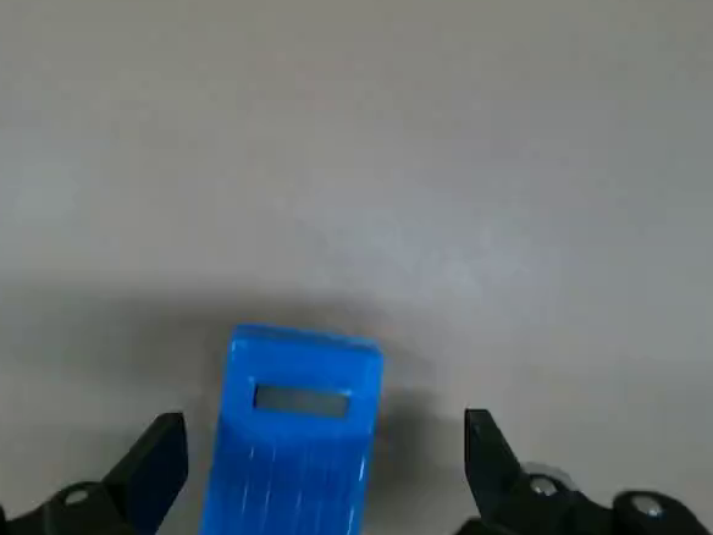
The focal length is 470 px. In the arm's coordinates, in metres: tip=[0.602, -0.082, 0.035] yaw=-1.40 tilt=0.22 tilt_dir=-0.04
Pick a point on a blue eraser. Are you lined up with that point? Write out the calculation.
Blue eraser: at (289, 434)
Going straight down, the gripper lands at: (329, 414)
Offset right in the image ≈ -0.012 m
Offset up in the image ≈ -0.004 m
Image right, in the arm's axes = (cos(yaw), sin(yaw)) = (cos(-1.40), sin(-1.40)) = (0.170, -0.985)
Image up, in the arm's axes = (-sin(yaw), cos(yaw)) = (0.985, 0.170)
Move = offset right × image right + offset up × image up = -0.012 × (0.170, -0.985) + (-0.004) × (0.985, 0.170) = (-0.006, 0.011) m
Goal = tip + move = (0.602, -0.082) + (-0.006, 0.011) = (0.596, -0.071) m
Length of the move = √((-0.006)² + 0.011²) = 0.013 m
Lined up (within 0.02 m)? 0.013 < 0.02, so yes
